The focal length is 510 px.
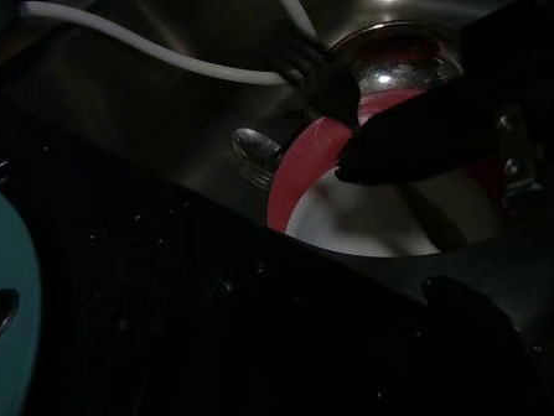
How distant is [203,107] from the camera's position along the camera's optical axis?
0.496 m

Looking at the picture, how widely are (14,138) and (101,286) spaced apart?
0.127 metres

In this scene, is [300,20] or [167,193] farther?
[300,20]

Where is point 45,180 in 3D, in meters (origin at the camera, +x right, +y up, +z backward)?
(-0.104, 0.012, -0.232)

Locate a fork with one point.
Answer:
(315,65)

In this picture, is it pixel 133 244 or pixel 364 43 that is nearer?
pixel 133 244

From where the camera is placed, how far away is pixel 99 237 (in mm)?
198

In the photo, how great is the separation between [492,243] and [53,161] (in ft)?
0.637

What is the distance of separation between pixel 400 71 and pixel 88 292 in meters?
0.402

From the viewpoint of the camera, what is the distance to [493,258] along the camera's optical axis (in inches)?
6.65

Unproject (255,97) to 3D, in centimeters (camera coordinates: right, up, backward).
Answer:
(-2.1, 11.3, -52.7)

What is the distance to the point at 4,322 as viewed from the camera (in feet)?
0.570

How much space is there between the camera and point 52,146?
25.1 centimetres

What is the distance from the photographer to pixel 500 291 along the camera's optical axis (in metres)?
0.161

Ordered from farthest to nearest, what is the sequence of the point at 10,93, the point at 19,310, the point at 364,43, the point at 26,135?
1. the point at 364,43
2. the point at 10,93
3. the point at 26,135
4. the point at 19,310

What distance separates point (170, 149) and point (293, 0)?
0.602 feet

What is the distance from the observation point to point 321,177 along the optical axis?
0.397m

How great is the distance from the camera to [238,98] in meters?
0.518
